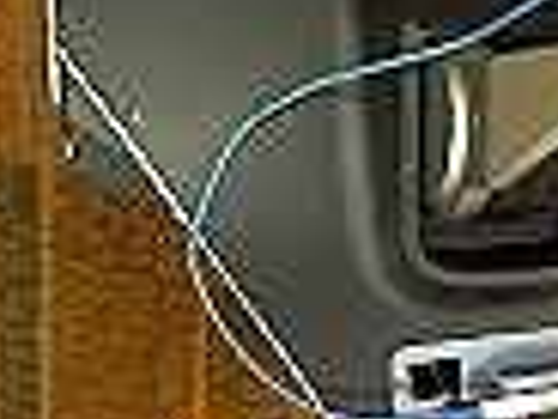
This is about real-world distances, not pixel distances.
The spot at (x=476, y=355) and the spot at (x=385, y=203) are 13.7 cm apart.
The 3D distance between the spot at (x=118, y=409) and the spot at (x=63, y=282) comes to 17.3 cm.
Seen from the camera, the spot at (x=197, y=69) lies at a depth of 37.9 cm.
